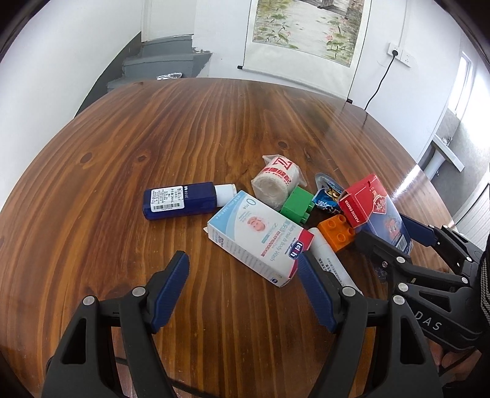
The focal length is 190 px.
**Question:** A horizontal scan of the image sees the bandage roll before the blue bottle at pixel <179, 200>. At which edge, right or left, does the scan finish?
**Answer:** Left

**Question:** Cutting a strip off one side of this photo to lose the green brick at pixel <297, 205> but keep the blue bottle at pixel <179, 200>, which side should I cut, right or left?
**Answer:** Right

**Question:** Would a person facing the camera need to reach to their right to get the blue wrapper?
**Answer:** No

